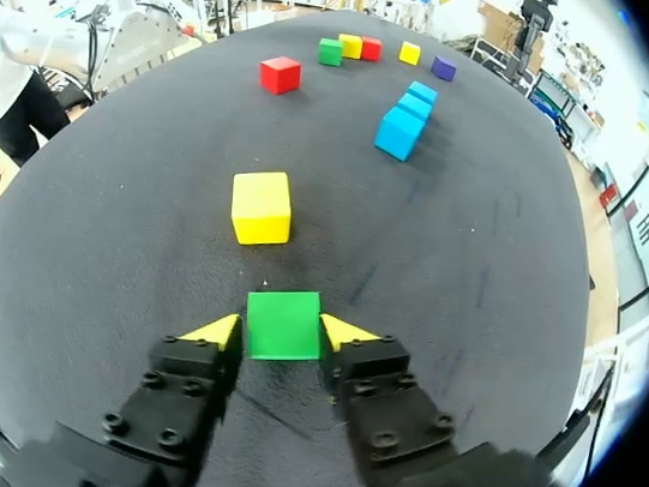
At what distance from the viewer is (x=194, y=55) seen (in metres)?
0.26

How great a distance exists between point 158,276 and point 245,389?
0.08 meters

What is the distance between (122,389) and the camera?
0.09m

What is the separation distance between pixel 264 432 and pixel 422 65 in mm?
500

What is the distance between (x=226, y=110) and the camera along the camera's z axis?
7.93 inches

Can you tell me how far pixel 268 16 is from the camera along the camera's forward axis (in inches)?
77.78

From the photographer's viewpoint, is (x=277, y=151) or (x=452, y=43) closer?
(x=277, y=151)

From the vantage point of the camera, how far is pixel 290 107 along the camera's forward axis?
0.21 metres

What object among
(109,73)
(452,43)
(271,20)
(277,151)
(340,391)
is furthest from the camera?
(452,43)

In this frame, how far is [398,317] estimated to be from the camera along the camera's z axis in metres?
0.14

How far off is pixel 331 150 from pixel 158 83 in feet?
0.82

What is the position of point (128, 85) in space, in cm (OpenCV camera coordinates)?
(-26.1, -21.7, 21.8)

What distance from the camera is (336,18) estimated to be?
0.42m

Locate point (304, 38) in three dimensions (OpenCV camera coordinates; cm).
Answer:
(-2.1, -33.7, 31.9)

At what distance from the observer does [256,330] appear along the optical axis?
99 millimetres

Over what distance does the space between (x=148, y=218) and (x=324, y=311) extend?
130mm

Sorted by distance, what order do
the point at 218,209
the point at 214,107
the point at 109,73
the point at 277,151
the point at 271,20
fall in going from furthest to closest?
the point at 271,20 → the point at 109,73 → the point at 214,107 → the point at 277,151 → the point at 218,209

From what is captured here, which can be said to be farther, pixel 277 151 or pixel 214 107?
pixel 214 107

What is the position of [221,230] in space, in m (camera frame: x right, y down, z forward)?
(-0.063, -0.007, 0.147)

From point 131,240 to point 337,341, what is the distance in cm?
14.4

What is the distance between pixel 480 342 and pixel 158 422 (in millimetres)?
175

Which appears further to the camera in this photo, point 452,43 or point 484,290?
point 452,43

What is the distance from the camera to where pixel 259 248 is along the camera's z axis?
0.478ft
